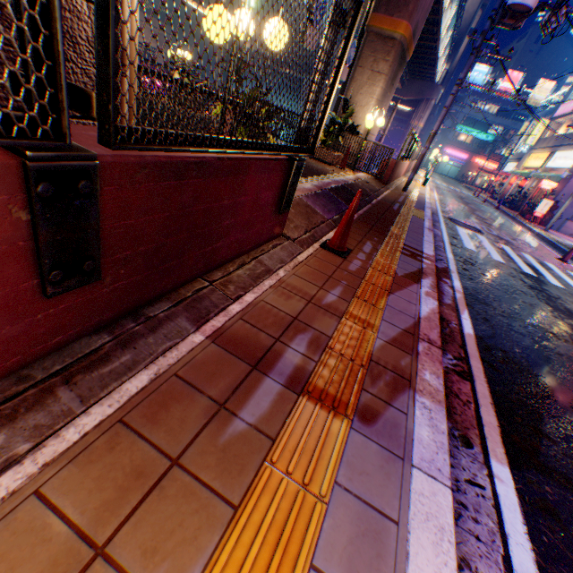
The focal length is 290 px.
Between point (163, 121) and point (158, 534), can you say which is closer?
point (158, 534)

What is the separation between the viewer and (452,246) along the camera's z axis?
7480 millimetres

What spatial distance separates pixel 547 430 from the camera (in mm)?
2520

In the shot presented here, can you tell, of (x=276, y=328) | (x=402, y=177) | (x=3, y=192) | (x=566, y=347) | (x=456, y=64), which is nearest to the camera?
(x=3, y=192)

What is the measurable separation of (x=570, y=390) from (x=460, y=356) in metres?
1.37

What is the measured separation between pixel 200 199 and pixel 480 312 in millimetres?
4352

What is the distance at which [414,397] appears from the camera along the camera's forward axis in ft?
6.70

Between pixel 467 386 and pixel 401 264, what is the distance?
2.13 m

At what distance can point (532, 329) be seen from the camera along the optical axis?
171 inches

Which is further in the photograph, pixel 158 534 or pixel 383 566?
pixel 383 566

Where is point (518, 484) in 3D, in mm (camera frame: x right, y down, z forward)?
(1585, 1353, 1955)

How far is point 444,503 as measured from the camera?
1466 millimetres

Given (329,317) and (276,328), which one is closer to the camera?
(276,328)

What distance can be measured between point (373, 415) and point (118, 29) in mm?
2148

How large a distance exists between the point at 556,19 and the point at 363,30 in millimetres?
6050

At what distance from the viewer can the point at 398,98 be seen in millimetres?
36812

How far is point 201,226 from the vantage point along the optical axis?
82.1 inches

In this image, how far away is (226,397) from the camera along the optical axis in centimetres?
160

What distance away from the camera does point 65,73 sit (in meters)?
0.80

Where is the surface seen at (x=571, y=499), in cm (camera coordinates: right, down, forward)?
(198, 148, 199)

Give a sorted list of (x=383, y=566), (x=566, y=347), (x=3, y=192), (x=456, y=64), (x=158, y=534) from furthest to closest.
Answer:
(x=456, y=64) > (x=566, y=347) > (x=383, y=566) > (x=158, y=534) > (x=3, y=192)

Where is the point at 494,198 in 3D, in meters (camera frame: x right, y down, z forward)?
(24.18, -10.24, 33.28)

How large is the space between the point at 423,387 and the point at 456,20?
35.2 meters
